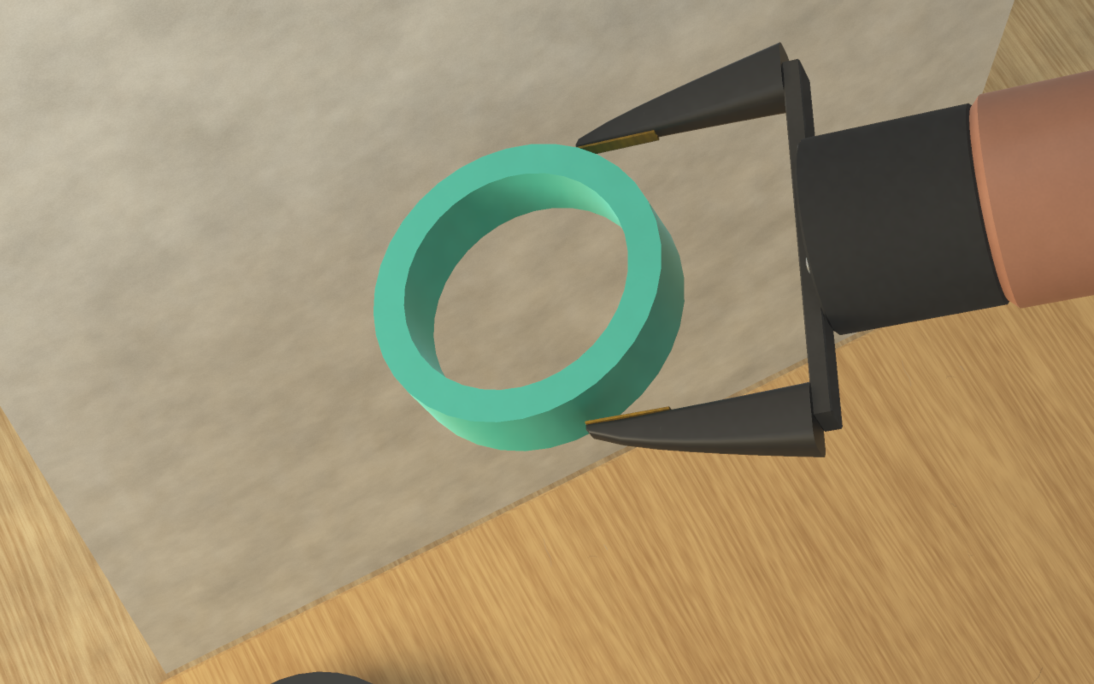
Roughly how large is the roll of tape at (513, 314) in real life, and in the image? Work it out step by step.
True span: about 9.6 cm
Endpoints: (422, 406), (639, 189)
Span in pixels = sqrt((639 - 422)^2 + (406 - 189)^2) = 307 px
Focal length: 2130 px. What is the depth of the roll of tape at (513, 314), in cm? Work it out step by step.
Depth = focal length * true span / span in pixels = 2130 * 9.6 / 307 = 66.6 cm
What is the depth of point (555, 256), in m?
1.342
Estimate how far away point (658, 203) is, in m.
1.351
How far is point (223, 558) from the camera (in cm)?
149.9
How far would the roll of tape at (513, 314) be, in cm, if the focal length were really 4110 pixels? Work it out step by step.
Depth = focal length * true span / span in pixels = 4110 * 9.6 / 307 = 128.5 cm
